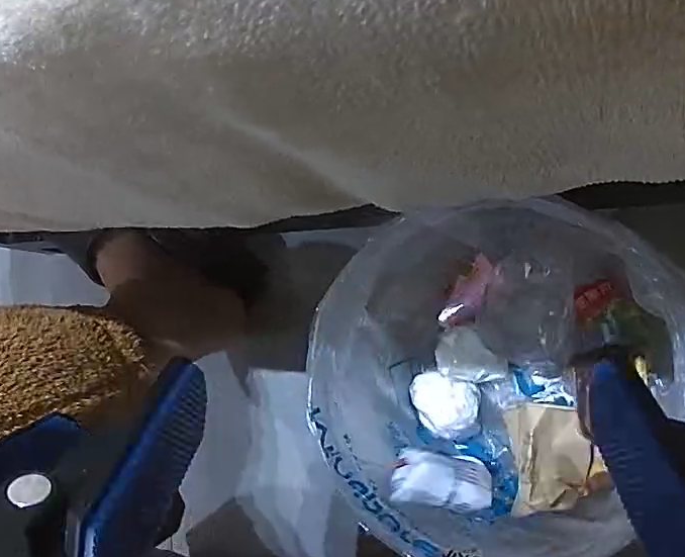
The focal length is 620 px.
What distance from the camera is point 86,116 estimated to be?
0.138 meters

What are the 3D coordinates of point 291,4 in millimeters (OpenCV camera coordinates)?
(-8, -42, 90)

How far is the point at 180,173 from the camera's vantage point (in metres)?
0.178

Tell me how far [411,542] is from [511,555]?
0.064 meters

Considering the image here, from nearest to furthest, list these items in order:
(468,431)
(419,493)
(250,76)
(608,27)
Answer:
(608,27), (250,76), (419,493), (468,431)

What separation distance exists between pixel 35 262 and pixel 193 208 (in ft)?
2.535

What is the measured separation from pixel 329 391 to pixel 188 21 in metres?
0.340

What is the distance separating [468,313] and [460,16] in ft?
1.361

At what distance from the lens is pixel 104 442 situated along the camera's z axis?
0.302 ft

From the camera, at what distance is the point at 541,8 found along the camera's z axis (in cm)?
8.3

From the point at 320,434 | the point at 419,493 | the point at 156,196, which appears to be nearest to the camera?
the point at 156,196

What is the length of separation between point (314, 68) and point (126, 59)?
0.037 metres

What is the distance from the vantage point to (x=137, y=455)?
0.297 ft

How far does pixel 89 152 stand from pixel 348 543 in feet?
1.664

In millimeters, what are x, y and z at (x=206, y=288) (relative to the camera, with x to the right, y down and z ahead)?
(-127, 11, 572)

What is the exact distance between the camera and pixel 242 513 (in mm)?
632

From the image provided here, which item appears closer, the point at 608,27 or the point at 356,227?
the point at 608,27

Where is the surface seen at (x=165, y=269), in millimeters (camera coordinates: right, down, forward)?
(-157, -6, 536)

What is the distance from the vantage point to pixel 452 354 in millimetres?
473

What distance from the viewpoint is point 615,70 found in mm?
98

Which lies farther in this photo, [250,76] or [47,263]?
[47,263]

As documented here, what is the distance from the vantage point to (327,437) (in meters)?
0.402

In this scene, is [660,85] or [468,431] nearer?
[660,85]
